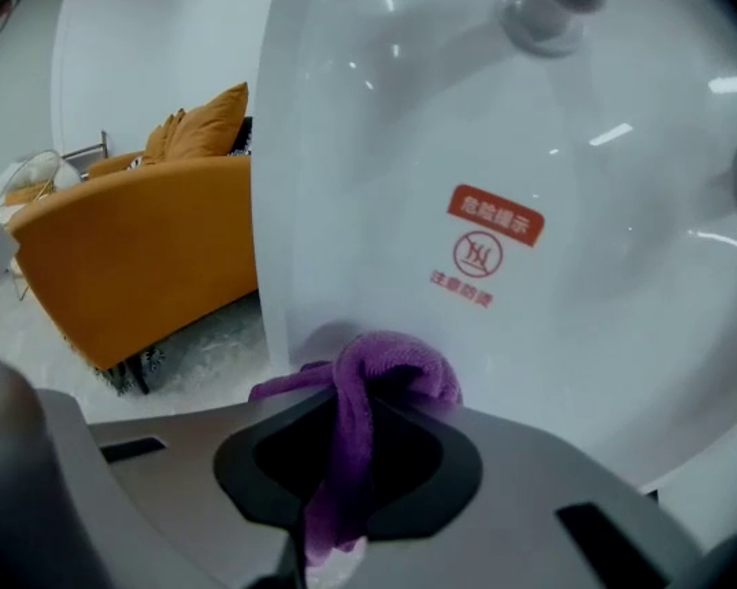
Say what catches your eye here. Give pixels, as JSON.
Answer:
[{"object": "red label", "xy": [496, 214]}, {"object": "purple cloth", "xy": [377, 370]}]

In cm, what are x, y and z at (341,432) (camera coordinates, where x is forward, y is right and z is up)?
(9.4, -1.3, -7.0)

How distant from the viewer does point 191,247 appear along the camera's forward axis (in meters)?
0.38

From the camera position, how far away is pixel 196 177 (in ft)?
1.04

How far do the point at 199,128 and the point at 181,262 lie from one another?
37.3 centimetres

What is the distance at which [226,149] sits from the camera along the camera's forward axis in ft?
1.39

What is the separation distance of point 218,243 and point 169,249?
0.406 ft

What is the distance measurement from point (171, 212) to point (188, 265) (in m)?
0.13

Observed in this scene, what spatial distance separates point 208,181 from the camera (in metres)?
0.34

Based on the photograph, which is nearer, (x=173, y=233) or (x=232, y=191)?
(x=173, y=233)

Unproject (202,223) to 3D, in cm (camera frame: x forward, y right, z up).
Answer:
(37.6, -37.8, 15.9)

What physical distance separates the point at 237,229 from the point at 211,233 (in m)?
0.07

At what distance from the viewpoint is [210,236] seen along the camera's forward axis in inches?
16.08

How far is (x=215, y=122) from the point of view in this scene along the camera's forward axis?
355 mm

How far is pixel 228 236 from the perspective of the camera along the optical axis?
1.484 feet

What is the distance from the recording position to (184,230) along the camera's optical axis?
1.133 feet
